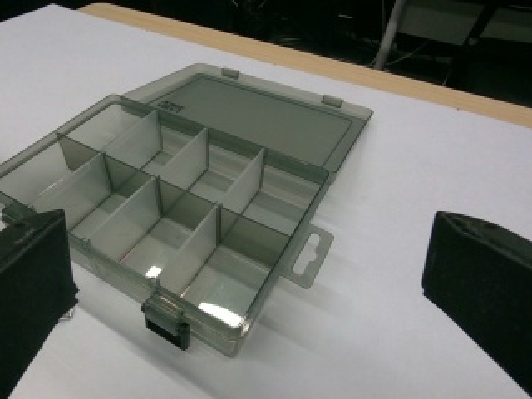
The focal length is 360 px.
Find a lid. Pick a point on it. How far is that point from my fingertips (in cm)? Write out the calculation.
Where the fingertips would meet: at (242, 220), depth ~ 11.2 cm
Lid: at (303, 123), depth ~ 34.7 cm
Forward = object depth - fingertip depth = 34.7 - 11.2 = 23.5 cm
Right of the fingertips ~ 7.7 cm
Down from the fingertips ~ -7.9 cm
Distance = sqrt(forward**2 + right**2 + down**2) = sqrt(23.5**2 + 7.7**2 + (-7.9)**2) = 26.0 cm
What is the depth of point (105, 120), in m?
0.31
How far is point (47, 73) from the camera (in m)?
0.42
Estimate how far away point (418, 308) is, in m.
0.22
